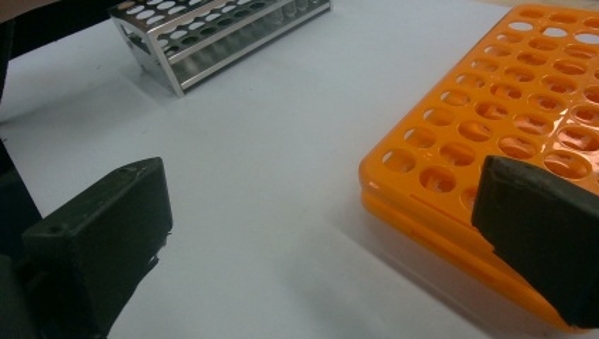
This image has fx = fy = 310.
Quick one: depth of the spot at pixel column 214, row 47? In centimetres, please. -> 33.2
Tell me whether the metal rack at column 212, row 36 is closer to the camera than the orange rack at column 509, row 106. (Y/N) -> N
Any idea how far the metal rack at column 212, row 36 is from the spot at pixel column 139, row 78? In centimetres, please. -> 11.7
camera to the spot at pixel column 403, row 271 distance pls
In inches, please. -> 7.0
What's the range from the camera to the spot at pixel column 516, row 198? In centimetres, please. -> 7.2
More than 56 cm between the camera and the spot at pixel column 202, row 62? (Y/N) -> N
